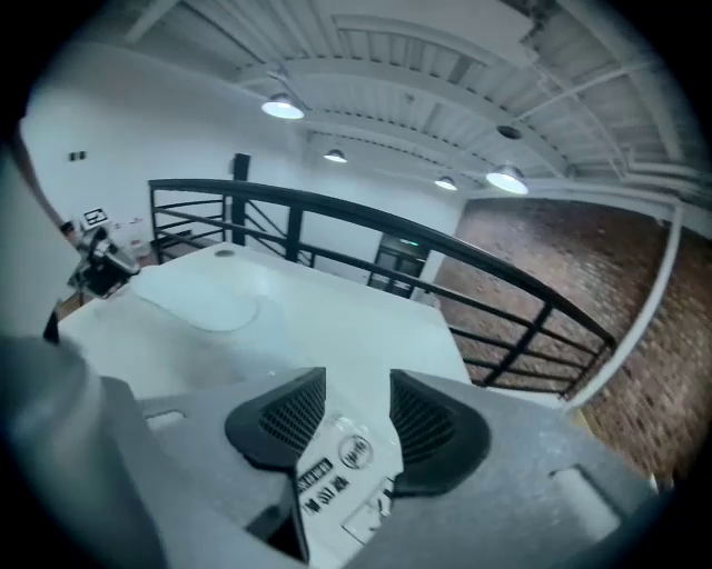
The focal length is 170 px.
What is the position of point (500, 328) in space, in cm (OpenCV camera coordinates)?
(263.3, 82.1, 252.7)

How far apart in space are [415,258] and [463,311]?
2462 mm

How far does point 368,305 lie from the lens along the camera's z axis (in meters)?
0.432

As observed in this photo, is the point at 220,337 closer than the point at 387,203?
Yes

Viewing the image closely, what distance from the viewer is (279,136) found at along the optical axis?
10.530 ft

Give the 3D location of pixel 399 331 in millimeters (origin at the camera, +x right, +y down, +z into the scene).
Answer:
(95, 109, 372)

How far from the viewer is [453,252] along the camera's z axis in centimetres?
62.2

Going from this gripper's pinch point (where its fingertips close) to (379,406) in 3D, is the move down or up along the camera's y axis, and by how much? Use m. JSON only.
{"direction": "down", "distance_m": 0.124}

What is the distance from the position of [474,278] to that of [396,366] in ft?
14.860

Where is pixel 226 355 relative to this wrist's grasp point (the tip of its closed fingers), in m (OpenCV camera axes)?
(-0.191, 0.053, 0.095)

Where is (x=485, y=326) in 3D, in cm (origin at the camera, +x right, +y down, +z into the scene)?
(261.5, 86.3, 292.3)

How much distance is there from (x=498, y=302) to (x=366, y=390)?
12.285 feet

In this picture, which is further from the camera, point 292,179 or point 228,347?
point 292,179

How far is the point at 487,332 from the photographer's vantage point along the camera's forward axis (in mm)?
2802

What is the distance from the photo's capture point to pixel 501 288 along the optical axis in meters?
2.783

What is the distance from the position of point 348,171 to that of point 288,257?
522.1 cm

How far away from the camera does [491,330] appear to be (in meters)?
2.734

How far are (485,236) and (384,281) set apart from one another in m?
3.299

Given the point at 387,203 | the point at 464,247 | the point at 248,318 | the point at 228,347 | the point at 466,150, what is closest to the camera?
the point at 228,347

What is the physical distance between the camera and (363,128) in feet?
10.036

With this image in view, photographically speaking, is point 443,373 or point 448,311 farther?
point 448,311

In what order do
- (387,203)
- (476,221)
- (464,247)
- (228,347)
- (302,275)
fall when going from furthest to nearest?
(387,203)
(476,221)
(464,247)
(302,275)
(228,347)

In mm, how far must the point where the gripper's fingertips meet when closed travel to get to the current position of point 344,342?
205

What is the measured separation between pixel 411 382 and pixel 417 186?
5.965 metres

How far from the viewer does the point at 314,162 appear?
15.178 ft

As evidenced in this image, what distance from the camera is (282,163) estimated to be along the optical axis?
3799mm

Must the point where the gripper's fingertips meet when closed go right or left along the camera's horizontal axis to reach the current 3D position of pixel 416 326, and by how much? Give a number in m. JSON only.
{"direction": "right", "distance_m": 0.154}
